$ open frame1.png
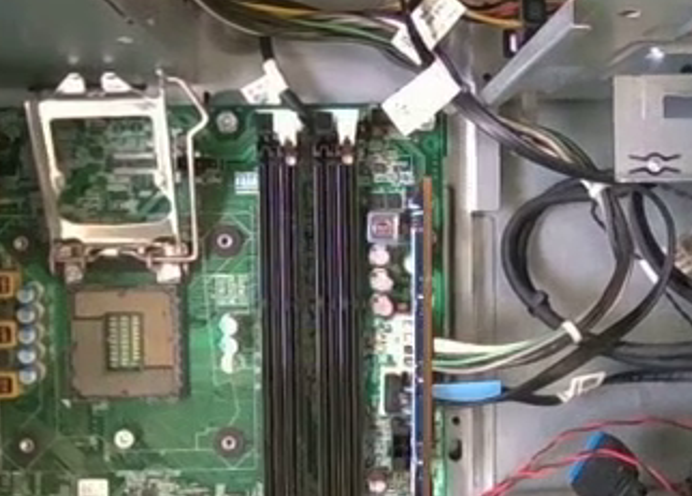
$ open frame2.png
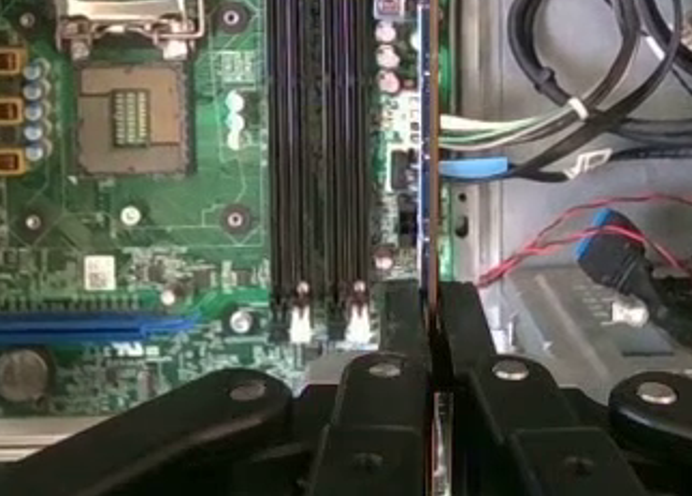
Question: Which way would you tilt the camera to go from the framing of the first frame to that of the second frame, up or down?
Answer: down

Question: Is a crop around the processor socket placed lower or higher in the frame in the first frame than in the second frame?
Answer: lower

